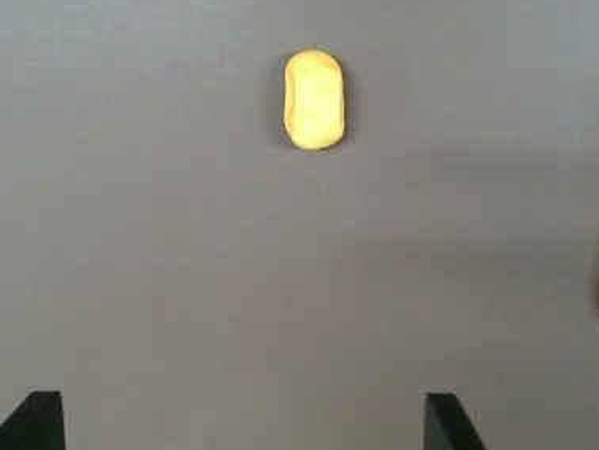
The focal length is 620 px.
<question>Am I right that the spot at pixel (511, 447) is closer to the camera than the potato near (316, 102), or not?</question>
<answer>No</answer>
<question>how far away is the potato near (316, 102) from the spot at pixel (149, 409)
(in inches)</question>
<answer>distance from the spot at pixel (149, 409) to the potato near (316, 102) is roughly 15.6 in</answer>
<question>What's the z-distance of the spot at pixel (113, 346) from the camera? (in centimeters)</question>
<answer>The depth of the spot at pixel (113, 346) is 68.3 cm.</answer>
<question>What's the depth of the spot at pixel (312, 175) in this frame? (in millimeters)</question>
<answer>Relative to the camera, the spot at pixel (312, 175) sits at a depth of 631 mm.</answer>
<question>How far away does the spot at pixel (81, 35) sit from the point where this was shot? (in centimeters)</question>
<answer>The spot at pixel (81, 35) is at a depth of 60.4 cm.</answer>
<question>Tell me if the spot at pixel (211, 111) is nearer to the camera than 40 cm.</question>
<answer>No</answer>
